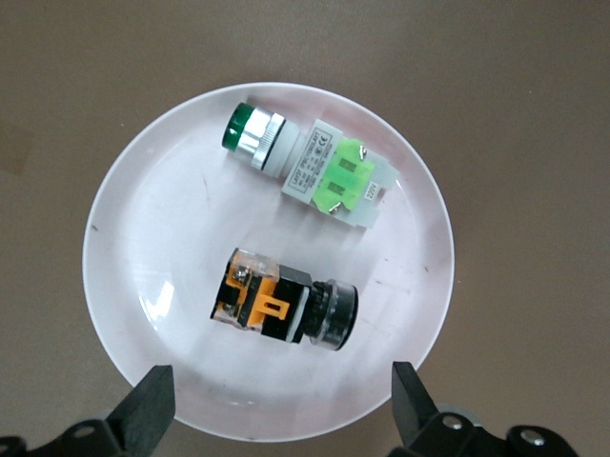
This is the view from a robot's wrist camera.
> Suppose someone pokes the white plate at column 134, row 239 so it slides left in the picture; does it go toward the centre or away from the centre of the frame?
(A) away from the centre
(B) toward the centre
(A)
> Does the right half of the photo contain more or less of the white plate at column 134, row 239 than the left half?
(A) more
(B) less
(B)
